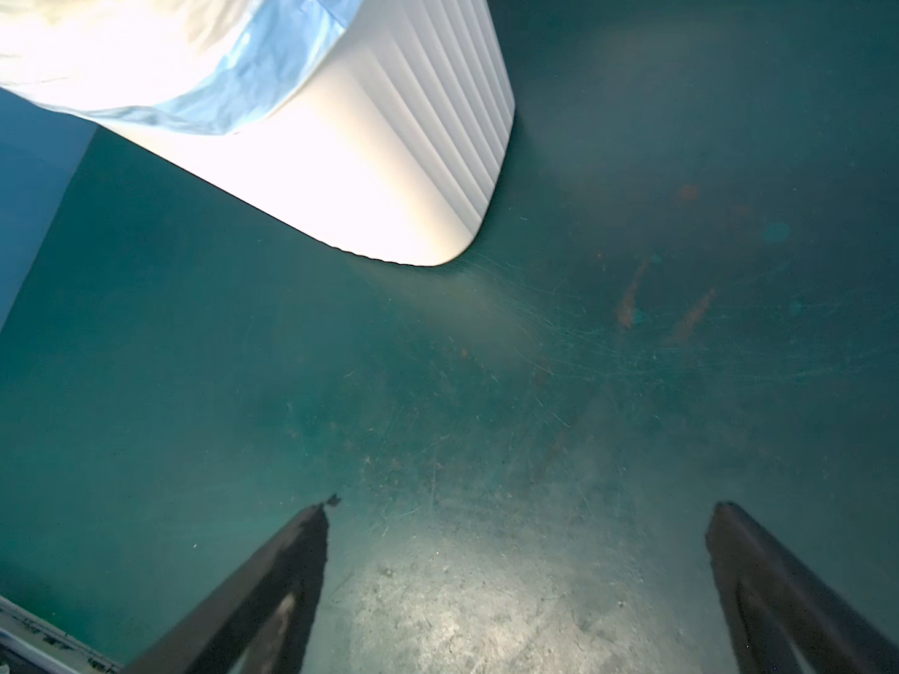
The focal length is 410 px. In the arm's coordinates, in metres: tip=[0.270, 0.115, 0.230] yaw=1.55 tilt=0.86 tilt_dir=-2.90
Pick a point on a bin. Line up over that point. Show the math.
Bin: pixel (365, 162)
Where the gripper would land: (594, 478)
Gap right in the picture ≈ -0.099 m
Gap up in the picture ≈ 0.157 m
Picture right, in the arm's axes = (cos(yaw), sin(yaw)) = (cos(1.55), sin(1.55)) = (0.021, 1.000)
Picture up, in the arm's axes = (-sin(yaw), cos(yaw)) = (-1.000, 0.021)
Move = gap right × picture right + gap up × picture up = -0.099 × (0.021, 1.000) + 0.157 × (-1.000, 0.021) = (-0.159, -0.096) m
Goal = tip + move = (0.270, 0.115) + (-0.159, -0.096) = (0.111, 0.019) m
Length of the move = √((-0.159)² + (-0.096)²) = 0.186 m
Lined up before moving (within 0.02 m)? 0.186 ≥ 0.02, so no
